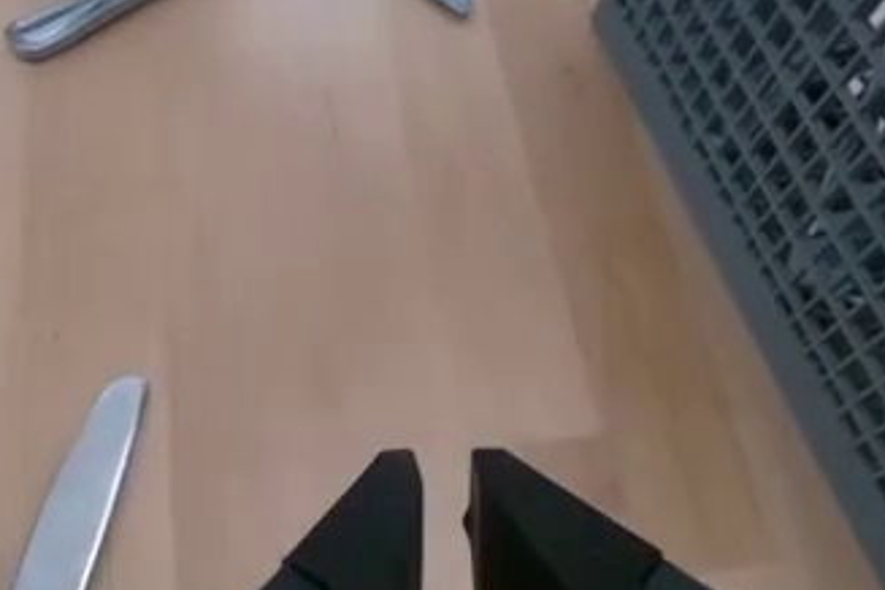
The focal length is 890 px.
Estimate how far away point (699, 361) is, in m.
0.312
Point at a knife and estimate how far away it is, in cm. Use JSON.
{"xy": [58, 561], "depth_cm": 24.9}
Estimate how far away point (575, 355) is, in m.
0.306
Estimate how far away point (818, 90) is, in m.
0.276
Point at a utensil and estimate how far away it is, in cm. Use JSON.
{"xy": [41, 33], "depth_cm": 34.2}
